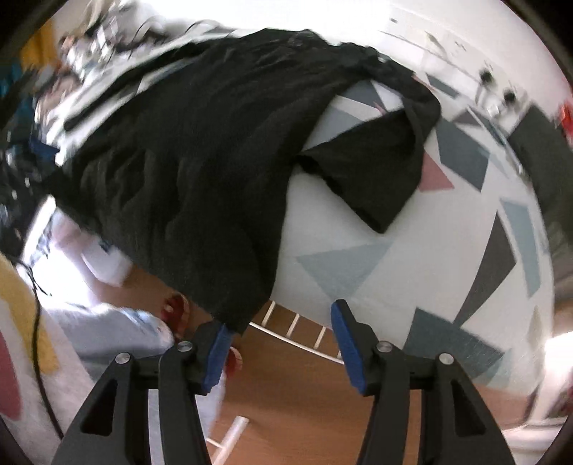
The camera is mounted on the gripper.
pixel of the black garment: (200, 150)
